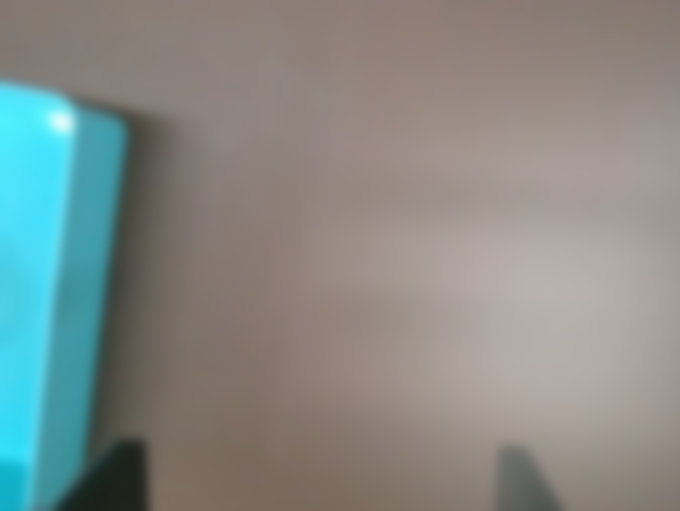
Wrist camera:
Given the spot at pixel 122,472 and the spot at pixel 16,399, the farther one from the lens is the spot at pixel 16,399.
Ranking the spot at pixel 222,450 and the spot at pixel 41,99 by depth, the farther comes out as the spot at pixel 222,450.
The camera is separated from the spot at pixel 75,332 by 44 cm.
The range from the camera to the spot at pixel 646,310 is 46 cm.
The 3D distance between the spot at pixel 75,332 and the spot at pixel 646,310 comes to 43 cm.
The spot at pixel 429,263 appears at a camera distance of 46 cm.
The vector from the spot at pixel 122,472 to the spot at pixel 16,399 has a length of 43 cm.
